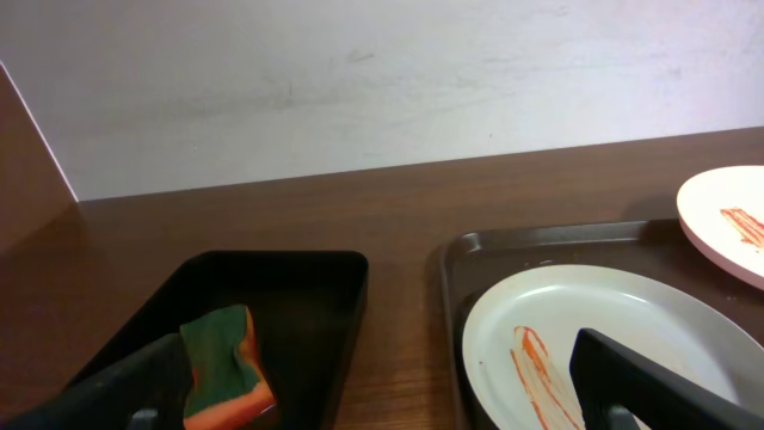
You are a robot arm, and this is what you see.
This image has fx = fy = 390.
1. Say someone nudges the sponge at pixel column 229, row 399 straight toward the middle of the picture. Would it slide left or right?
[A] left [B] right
B
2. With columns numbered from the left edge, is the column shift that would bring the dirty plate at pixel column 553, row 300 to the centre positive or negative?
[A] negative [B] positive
A
